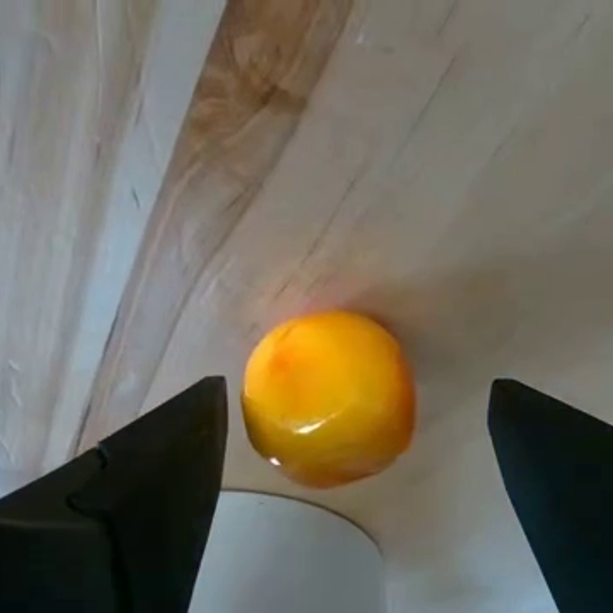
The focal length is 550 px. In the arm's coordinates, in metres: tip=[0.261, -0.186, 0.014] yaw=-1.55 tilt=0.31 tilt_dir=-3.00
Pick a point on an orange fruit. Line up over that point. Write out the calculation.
Orange fruit: pixel (329, 397)
Where the gripper would land: (355, 407)
Offset right in the picture: about -0.007 m
Offset up in the picture: about 0.016 m
Picture right, in the arm's axes = (cos(yaw), sin(yaw)) = (cos(-1.55), sin(-1.55)) = (0.021, -1.000)
Picture up, in the arm's axes = (-sin(yaw), cos(yaw)) = (1.000, 0.021)
Move = offset right * picture right + offset up * picture up = -0.007 * (0.021, -1.000) + 0.016 * (1.000, 0.021) = (0.016, 0.007) m
New position = tip + move = (0.261, -0.186) + (0.016, 0.007) = (0.277, -0.179) m
Length of the move = sqrt(0.016^2 + 0.007^2) = 0.017 m
Lined up before moving (within 0.02 m)? 0.017 < 0.02, so yes
